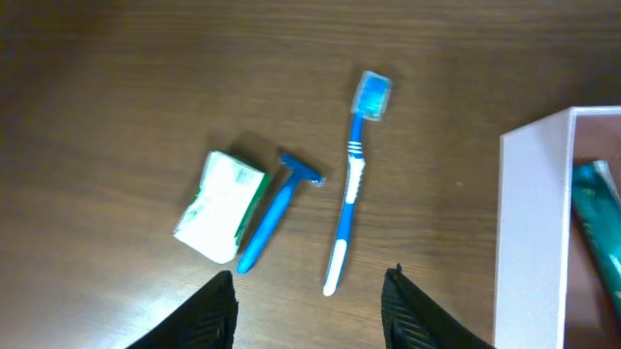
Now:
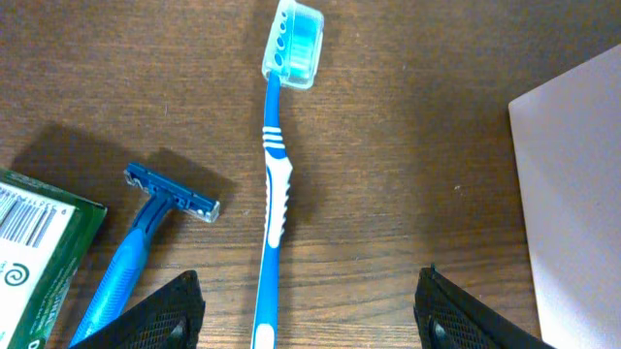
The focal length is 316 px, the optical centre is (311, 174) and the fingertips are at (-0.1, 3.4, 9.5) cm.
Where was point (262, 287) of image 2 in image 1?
[341, 222]
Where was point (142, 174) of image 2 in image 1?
[288, 160]
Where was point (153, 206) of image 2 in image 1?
[294, 177]
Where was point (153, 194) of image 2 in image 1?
[294, 170]
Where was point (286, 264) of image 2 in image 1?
[356, 213]
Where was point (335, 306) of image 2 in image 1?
[380, 238]
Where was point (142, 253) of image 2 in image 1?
[289, 198]
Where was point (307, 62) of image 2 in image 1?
[378, 106]
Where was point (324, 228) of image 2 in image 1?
[379, 197]
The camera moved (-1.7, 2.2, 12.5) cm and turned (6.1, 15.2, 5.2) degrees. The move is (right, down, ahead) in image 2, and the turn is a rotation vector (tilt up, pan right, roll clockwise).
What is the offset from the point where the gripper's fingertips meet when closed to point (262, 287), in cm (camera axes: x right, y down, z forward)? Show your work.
Match in image 1: (341, 222)
Lens distortion: small
Corrected for the turn = (341, 222) rotated by (-6.1, -15.2, -5.2) degrees = (262, 259)
Parallax in y = 259 - 287 = -28 px
Pixels from centre = 259 - 174 = 85 px
Depth = (focal length × move down - pixels from centre × move ahead) / parallax = (316 × 2.2 - 85 × 12.5) / (-28) = (695.2 - 1062.5) / (-28) = -367.3 / (-28) = 13.1 cm
Right of the camera = (x - centre x) × depth / focal length = (262 - 311) × 13.1 / 316 = -2.0 cm
Down from the camera = (y - centre y) × depth / focal length = (287 - 174) × 13.1 / 316 = 4.7 cm
Offset = (right, down, depth) - fingertips = (-2.0, 4.7, 13.1) - (-0.1, 3.4, 9.5) = (-1.9, 1.3, 3.6) cm
Between the fingers? no
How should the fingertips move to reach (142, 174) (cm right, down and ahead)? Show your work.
Match in image 1: (288, 160)
Lens distortion: too large to triangulate
Depth ≈ 13.1 cm
Right of the camera = (x - centre x) × depth / focal length = (142 - 311) × 13.1 / 316 = -7.0 cm
Down from the camera = (y - centre y) × depth / focal length = (174 - 174) × 13.1 / 316 = 0.0 cm
Offset = (right, down, depth) - fingertips = (-7.0, 0.0, 13.1) - (-0.1, 3.4, 9.5) = (-6.9, -3.4, 3.6) cm
Between the fingers? no
